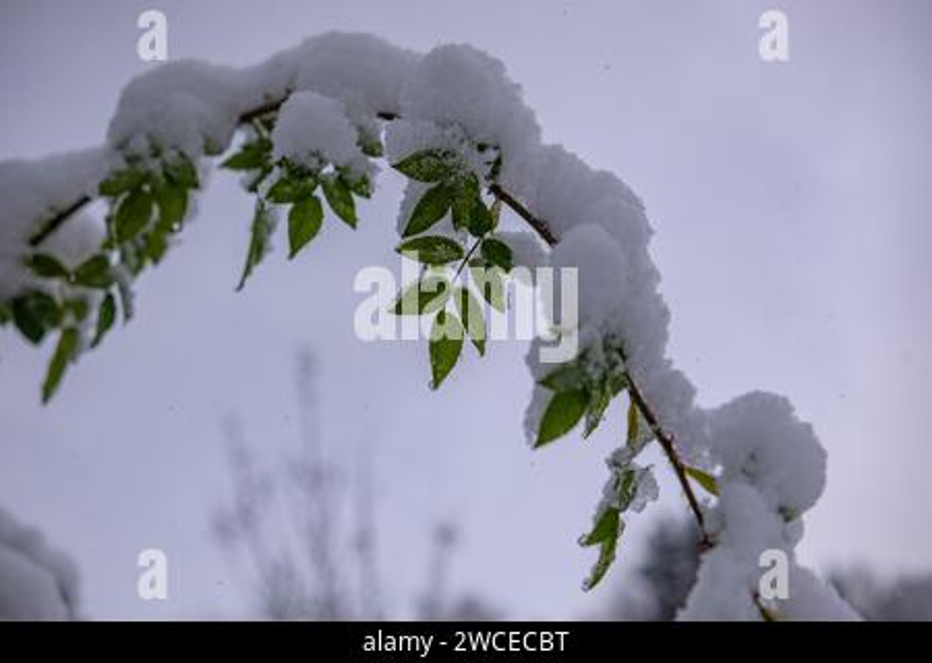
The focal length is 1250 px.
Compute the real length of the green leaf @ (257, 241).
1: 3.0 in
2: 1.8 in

2

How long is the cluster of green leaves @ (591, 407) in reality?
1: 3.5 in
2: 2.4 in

1

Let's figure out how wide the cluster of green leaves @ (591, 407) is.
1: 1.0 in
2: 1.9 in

2

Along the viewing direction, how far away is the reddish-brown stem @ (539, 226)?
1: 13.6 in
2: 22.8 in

2

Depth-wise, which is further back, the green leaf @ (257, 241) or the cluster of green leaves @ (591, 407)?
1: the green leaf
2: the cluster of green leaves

1

